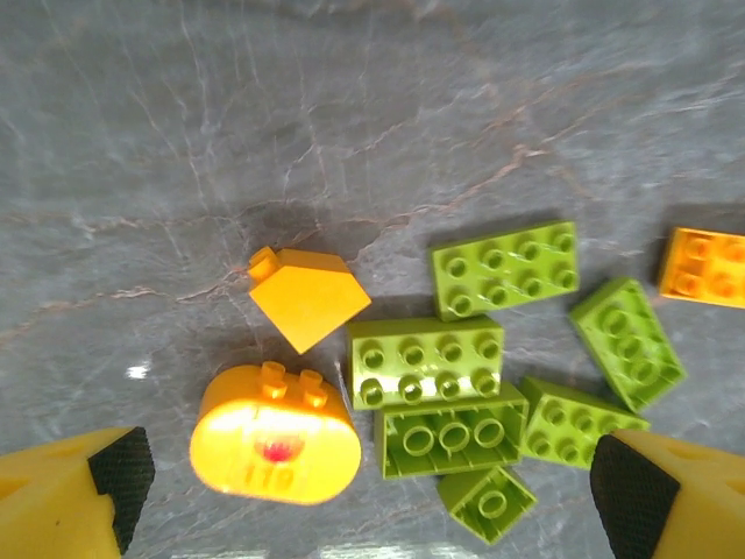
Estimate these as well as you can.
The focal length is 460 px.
(1) If this picture were rotated 180 degrees, would the lime green lego near [617, 323] end up to the left or right of the small green brick near [412, 360]?
Solution: left
(2) Which direction, left or right, is a sideways-moving arm going if it passes over the small green brick near [412, 360] before the lime green lego near [617, 323]?
Solution: right
